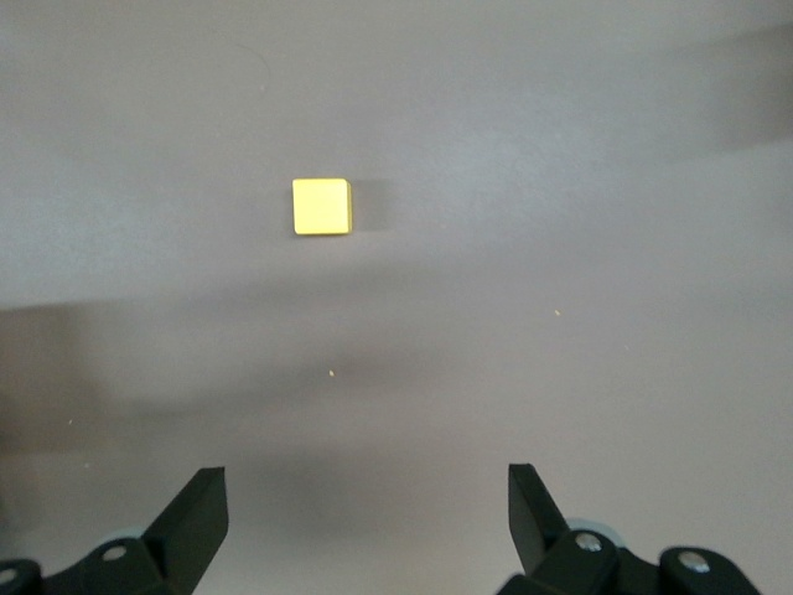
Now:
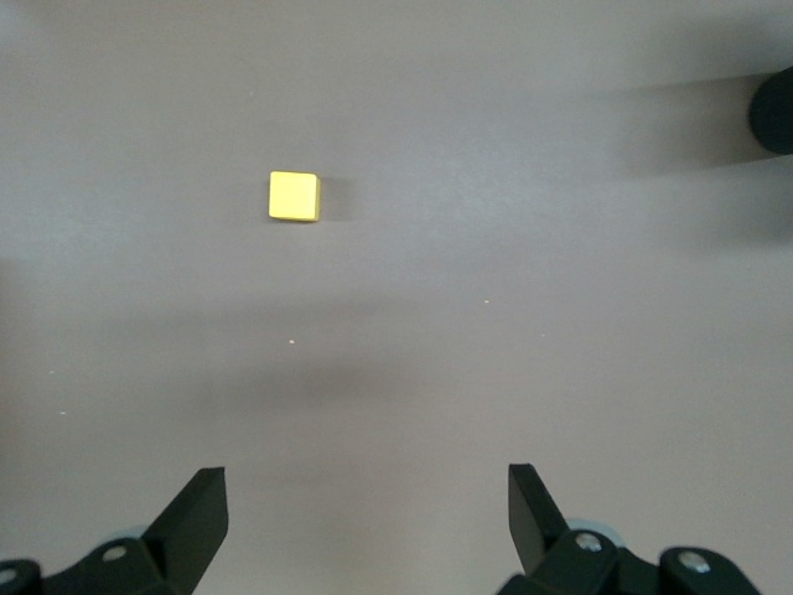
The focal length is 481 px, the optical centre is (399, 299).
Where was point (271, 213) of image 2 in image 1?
[297, 229]
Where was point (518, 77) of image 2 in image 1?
[582, 37]
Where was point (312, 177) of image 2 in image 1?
[342, 183]
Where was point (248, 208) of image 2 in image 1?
[270, 224]
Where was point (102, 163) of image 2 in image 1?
[100, 184]
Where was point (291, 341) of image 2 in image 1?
[331, 373]
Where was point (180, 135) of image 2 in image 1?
[185, 145]
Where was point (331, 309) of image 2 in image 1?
[374, 333]
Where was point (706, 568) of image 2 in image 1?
on the gripper
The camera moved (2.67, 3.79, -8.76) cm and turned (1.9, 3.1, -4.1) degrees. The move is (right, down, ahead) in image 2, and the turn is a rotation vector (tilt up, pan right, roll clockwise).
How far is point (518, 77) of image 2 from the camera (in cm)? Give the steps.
Match in image 1: (582, 37)
Lens distortion: small
With the camera's turn undone = (582, 37) rotated by (-1.9, -3.1, 4.1) degrees = (567, 74)
Parallax in x = 567 - 518 = 49 px
Pixels from centre = 567 - 399 = 168 px
Depth = (focal length * move right - pixels from centre * move ahead) / parallax = (481 * 2.67 - 168 * (-8.76)) / 49 = (1284.27 - (-1471.68)) / 49 = 2755.95 / 49 = 56.2 cm
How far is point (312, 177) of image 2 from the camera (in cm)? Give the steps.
Match in image 1: (342, 183)
Lens distortion: small
With the camera's turn undone = (342, 183) rotated by (-1.9, -3.1, 4.1) degrees = (324, 194)
Parallax in y = 194 - 177 = 17 px
Pixels from centre = 194 - 299 = -105 px
Depth = (focal length * move down - pixels from centre * move ahead) / parallax = (481 * 3.79 - (-105) * (-8.76)) / 17 = (1822.99 - 919.8) / 17 = 903.19 / 17 = 53.1 cm
